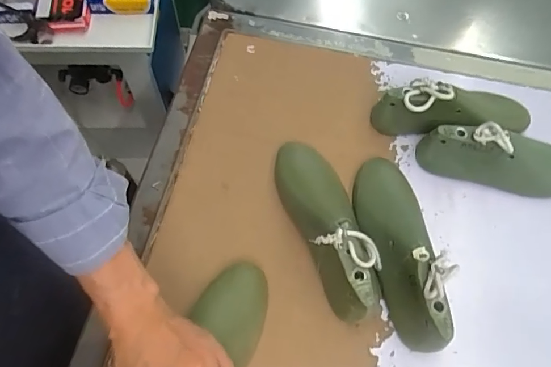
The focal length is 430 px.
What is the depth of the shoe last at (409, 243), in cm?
50.3
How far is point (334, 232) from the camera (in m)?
0.483
